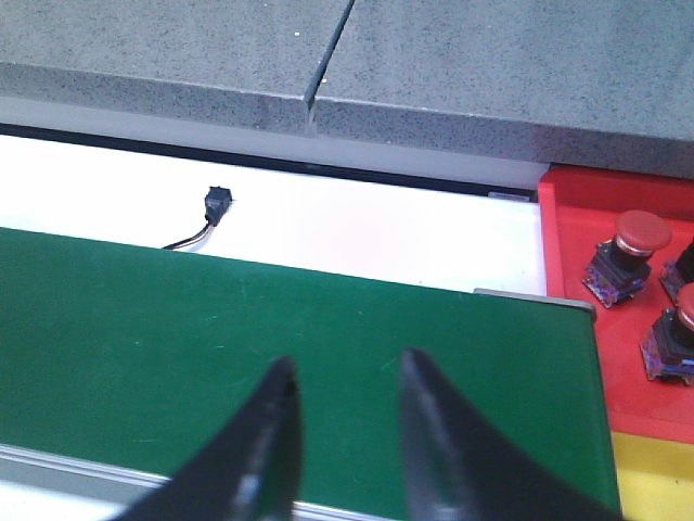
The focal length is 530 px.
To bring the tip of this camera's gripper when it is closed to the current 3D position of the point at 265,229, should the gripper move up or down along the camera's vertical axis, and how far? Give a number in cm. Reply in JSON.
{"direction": "up", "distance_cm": 4.9}

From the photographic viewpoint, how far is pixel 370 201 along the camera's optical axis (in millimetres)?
515

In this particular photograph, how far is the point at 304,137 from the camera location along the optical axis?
500 mm

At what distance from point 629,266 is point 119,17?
0.536 m

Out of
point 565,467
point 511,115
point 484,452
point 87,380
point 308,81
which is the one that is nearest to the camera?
point 484,452

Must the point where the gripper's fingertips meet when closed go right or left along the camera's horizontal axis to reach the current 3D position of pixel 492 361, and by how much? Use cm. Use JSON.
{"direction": "right", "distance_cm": 8.7}

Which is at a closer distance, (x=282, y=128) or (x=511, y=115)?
(x=511, y=115)

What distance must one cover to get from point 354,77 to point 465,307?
248mm

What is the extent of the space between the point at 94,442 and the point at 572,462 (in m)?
0.254

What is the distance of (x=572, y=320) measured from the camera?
1.123ft

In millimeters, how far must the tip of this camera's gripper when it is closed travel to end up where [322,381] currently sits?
203

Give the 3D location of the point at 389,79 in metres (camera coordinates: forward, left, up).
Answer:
(0.483, -0.041, 0.152)

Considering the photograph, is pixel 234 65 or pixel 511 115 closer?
pixel 511 115

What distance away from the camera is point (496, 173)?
506 mm

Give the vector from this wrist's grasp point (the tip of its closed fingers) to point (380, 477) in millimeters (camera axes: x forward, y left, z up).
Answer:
(163, -16, -87)

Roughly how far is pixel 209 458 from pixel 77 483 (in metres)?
0.290

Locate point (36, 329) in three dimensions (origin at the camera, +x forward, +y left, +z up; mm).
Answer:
(335, 191, -51)

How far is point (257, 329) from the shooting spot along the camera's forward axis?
337 millimetres

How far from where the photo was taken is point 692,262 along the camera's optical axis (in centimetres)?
41.3

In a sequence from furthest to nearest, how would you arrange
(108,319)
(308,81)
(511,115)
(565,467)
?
(308,81) → (511,115) → (108,319) → (565,467)

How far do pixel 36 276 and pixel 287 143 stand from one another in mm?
252

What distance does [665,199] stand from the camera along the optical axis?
47.8cm

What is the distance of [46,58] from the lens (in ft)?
1.659

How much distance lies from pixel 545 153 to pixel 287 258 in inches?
9.45

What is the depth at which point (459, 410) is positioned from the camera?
3.39 inches

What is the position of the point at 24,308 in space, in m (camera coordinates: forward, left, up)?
(0.345, 0.205, -0.039)

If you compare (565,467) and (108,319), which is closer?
(565,467)
